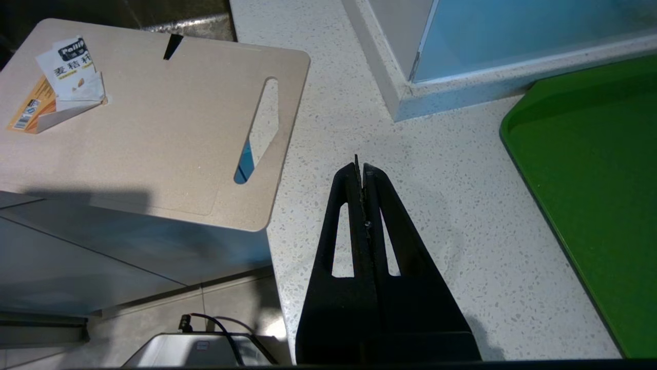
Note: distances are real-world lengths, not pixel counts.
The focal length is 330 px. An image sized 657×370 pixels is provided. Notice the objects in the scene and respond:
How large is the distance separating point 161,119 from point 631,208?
530 mm

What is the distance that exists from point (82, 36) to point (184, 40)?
5.36 inches

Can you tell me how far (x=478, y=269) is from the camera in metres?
0.326

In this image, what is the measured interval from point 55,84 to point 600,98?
66.6 centimetres

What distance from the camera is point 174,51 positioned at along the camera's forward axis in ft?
1.416

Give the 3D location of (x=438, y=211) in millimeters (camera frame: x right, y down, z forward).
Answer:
(114, 28, 350)

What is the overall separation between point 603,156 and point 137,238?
0.717 metres

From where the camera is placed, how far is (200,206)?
345mm

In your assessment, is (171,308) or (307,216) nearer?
(307,216)

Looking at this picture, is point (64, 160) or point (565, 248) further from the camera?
point (64, 160)

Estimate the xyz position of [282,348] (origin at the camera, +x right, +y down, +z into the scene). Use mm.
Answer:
(-153, 529, 1074)

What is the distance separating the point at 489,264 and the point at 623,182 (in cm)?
19.0

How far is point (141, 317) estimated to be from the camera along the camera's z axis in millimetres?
1117

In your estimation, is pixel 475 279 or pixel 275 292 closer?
pixel 475 279

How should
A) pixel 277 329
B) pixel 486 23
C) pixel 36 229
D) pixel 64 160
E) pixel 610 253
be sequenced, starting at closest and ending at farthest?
pixel 486 23 → pixel 610 253 → pixel 64 160 → pixel 36 229 → pixel 277 329

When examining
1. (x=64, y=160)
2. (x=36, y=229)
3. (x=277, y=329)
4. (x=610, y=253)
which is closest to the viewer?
(x=610, y=253)

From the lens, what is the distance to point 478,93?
0.385 meters

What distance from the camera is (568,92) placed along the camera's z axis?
0.382 metres

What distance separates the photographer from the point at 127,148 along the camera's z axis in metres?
0.373

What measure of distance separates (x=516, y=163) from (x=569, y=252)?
0.342 feet

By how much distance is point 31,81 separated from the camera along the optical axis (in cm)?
40.8

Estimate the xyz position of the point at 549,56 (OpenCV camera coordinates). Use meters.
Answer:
(0.253, -0.146, 0.380)

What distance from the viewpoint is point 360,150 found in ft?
1.241
